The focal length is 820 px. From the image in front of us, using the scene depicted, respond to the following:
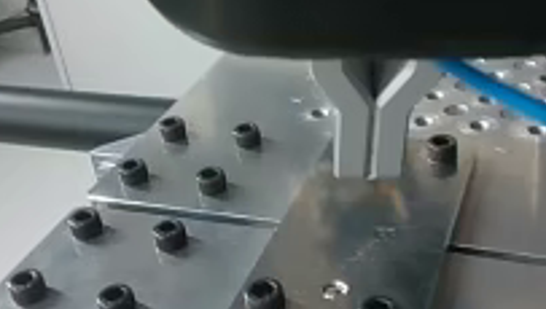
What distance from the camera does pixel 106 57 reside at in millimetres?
1785

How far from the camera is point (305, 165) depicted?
0.914 feet

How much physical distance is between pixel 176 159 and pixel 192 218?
0.125 feet

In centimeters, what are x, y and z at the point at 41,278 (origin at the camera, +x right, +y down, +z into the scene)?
(-6.6, 3.5, 23.8)

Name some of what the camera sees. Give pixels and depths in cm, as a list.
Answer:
- bolted plate [340,272]: 22.1 cm

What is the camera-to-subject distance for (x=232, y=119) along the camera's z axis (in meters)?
0.31

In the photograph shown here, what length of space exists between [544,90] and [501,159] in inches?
2.08

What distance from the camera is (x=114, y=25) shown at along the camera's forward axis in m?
1.73

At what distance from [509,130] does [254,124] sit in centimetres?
9.0

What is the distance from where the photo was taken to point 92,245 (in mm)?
255

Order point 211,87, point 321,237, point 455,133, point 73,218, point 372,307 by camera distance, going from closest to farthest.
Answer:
point 372,307
point 321,237
point 73,218
point 455,133
point 211,87

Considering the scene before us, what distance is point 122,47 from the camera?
5.757ft

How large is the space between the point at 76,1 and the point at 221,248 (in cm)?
157.9

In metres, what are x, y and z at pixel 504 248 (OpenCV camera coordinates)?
(0.065, 0.026, 0.228)

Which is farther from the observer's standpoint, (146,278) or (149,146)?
(149,146)

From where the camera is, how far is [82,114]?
1.309ft

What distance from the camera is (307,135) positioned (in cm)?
29.6

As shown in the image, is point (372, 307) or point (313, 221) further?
point (313, 221)
